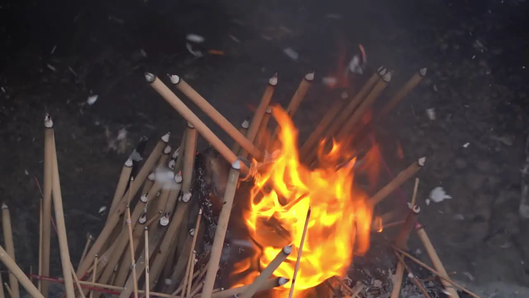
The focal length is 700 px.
Distance of the joss stick at x=122, y=204 from the lens? Measure in meters.
~1.123 m
